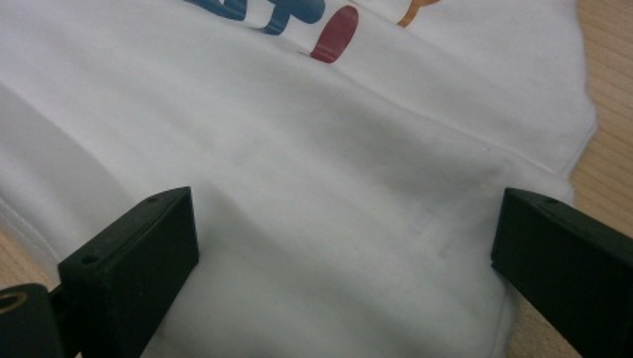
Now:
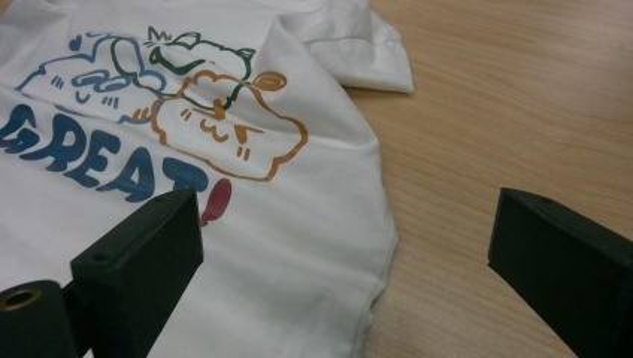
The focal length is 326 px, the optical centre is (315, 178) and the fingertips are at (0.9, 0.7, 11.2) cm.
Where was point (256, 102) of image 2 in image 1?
out of view
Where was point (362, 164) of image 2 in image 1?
[550, 16]
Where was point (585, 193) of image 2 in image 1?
out of view
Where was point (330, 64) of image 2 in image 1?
out of view
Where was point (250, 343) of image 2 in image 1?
[376, 216]
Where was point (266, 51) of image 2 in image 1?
out of view
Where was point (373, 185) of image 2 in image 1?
[568, 46]
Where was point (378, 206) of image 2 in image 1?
[572, 75]
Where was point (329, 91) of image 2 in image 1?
out of view
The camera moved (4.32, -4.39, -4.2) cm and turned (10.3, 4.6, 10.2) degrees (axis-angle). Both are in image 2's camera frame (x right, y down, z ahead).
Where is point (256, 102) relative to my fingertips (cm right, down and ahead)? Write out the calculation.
Same point in image 1: out of view, so can't triangulate
Depth by eye: about 20.2 cm
Right of the camera = (x - centre x) * depth / focal length = (256 - 315) * 20.2 / 326 = -3.7 cm
Down from the camera = (y - centre y) * depth / focal length = (102 - 178) * 20.2 / 326 = -4.7 cm
From the fingertips = (right, down, depth) - fingertips = (-3.7, -4.7, 20.2) - (0.9, 0.7, 11.2) = (-4.6, -5.4, 9.0) cm
Between the fingers? no
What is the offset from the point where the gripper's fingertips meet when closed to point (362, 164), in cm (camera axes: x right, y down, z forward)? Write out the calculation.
Same point in image 1: (550, 16)
Lens distortion: small
Corrected for the turn = (550, 16) rotated by (-10.3, -4.6, -10.2) degrees = (474, 58)
Shift in x = 474 - 362 = 112 px
Pixels from centre = 474 - 315 = 159 px
Depth = (focal length * move right - pixels from centre * move ahead) / shift = (326 * 4.32 - 159 * (-4.2)) / 112 = (1408.32 - (-667.8)) / 112 = 2076.12 / 112 = 18.5 cm
Right of the camera = (x - centre x) * depth / focal length = (362 - 315) * 18.5 / 326 = 2.7 cm
Down from the camera = (y - centre y) * depth / focal length = (164 - 178) * 18.5 / 326 = -0.8 cm
From the fingertips = (right, down, depth) - fingertips = (2.7, -0.8, 18.5) - (0.9, 0.7, 11.2) = (1.8, -1.5, 7.3) cm
Between the fingers? no
